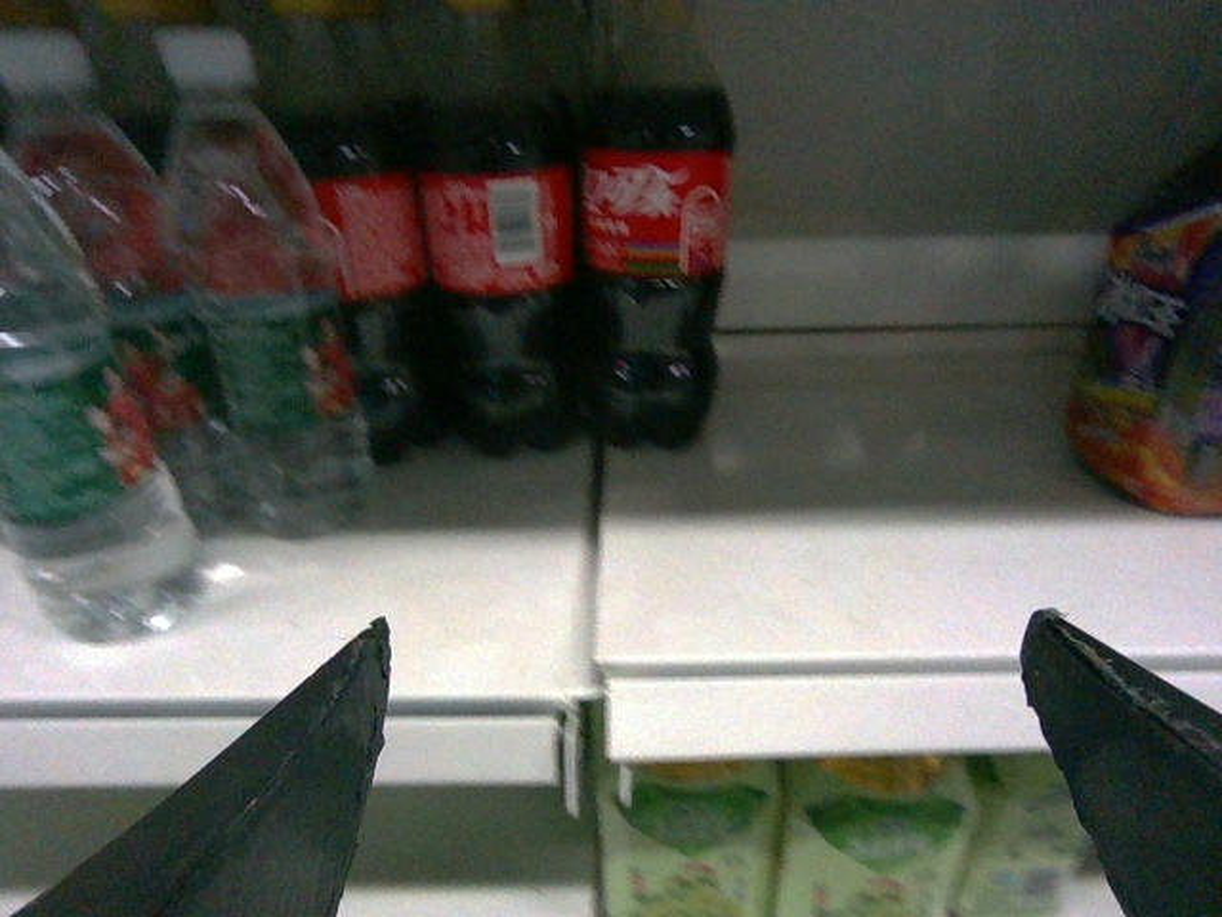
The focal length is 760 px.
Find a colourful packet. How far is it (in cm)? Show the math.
Position in the image: (1156, 365)
Opposite edges: (1144, 207), (1144, 505)
Size in the image = 505 - 207 = 298 px
True size: about 14.6 cm
Distance from the camera = focal length * true size / size in the image = 760 * 14.6 / 298 = 37.2 cm
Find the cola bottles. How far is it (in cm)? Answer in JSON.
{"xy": [518, 251], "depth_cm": 38.7}
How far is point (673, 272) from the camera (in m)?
0.391
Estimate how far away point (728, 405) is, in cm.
49.4
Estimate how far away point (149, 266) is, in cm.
32.4
